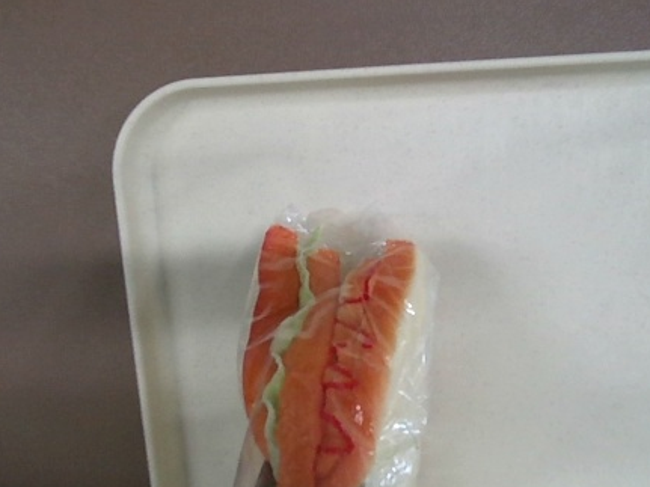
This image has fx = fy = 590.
The straight-line distance between the surface at x=5, y=204 and the sandwich at x=335, y=385 is 0.180 m.
Along the camera's viewing axis, the sandwich at x=335, y=385 is 0.135 m out.
The scene depth at the surface at x=605, y=406 is 0.223 m.
The camera is separated from the surface at x=231, y=181 by 0.233 m.
Along the camera's viewing axis, the surface at x=392, y=107 is 0.224 m out.
The surface at x=5, y=204 lies at roughly 0.247 m from the camera.
